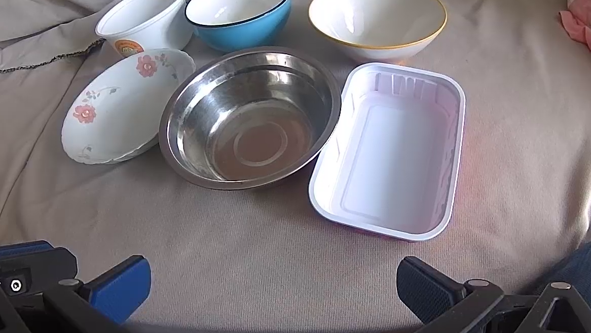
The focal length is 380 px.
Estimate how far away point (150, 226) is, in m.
0.358
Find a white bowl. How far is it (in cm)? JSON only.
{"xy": [384, 20], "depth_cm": 42.2}
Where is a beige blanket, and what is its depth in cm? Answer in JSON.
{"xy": [564, 162], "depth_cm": 29.6}
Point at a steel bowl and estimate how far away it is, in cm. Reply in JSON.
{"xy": [252, 117], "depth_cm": 40.7}
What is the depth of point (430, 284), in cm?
10.1
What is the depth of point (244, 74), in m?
0.394
